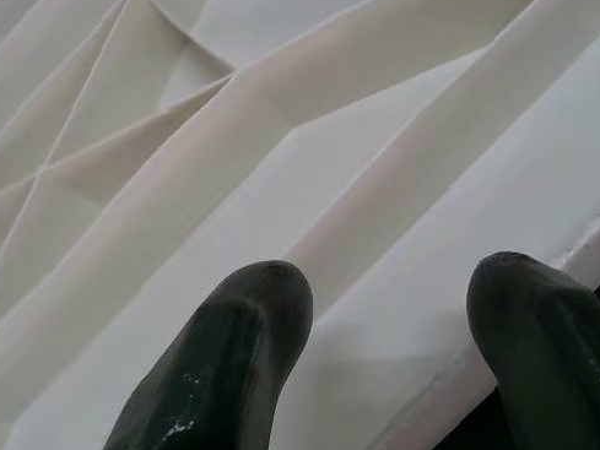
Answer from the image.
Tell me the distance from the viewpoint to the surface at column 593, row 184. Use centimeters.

around 11.1 cm

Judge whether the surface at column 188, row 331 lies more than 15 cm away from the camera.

no

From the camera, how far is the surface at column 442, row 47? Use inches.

around 6.0 in

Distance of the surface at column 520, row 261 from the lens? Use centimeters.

around 8.7 cm

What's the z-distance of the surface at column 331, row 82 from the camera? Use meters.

around 0.162 m

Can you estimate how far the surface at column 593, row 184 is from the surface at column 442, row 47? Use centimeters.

around 6.6 cm

